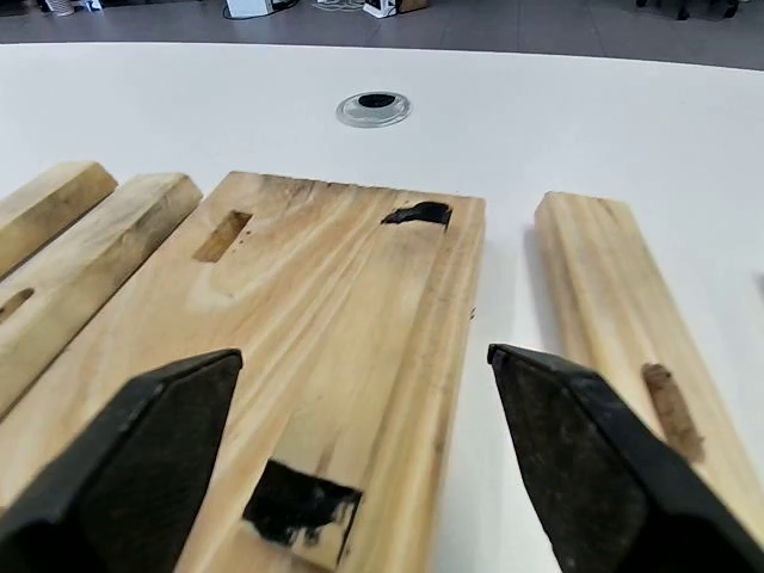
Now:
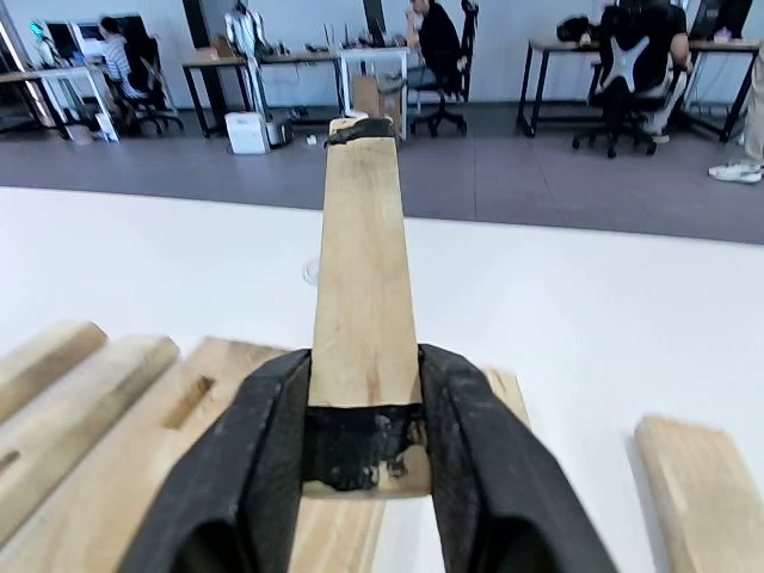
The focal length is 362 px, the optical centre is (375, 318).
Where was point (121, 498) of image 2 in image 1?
[158, 329]
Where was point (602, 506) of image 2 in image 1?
[712, 353]
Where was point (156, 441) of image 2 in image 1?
[191, 273]
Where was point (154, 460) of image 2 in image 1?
[191, 291]
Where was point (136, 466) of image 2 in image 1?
[171, 297]
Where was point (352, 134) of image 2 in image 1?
moved
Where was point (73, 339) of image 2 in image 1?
[78, 179]
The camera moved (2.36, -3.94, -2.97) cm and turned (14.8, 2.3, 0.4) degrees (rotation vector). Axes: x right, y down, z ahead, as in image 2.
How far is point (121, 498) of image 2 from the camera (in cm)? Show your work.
Same point in image 1: (158, 329)
Lens distortion: small
Corrected for the turn = (158, 329) rotated by (-14.8, -2.3, -0.4) degrees = (128, 429)
Disparity in y = 429 - 498 = -69 px
Pixels from centre = 429 - 318 = 111 px
Depth = (focal length * move down - pixels from centre * move ahead) / disparity = (362 * (-3.94) - 111 * (-2.97)) / (-69) = (-1426.28 - (-329.67)) / (-69) = -1096.61 / (-69) = 15.9 cm
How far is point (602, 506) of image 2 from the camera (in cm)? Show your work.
Same point in image 1: (712, 353)
Lens distortion: small
Corrected for the turn = (712, 353) rotated by (-14.8, -2.3, -0.4) degrees = (705, 446)
Disparity in x = 705 - 602 = 103 px
Pixels from centre = 705 - 375 = 330 px
Depth = (focal length * move right - pixels from centre * move ahead) / disparity = (362 * 2.36 - 330 * (-2.97)) / 103 = (854.32 - (-980.1)) / 103 = 1834.42 / 103 = 17.8 cm
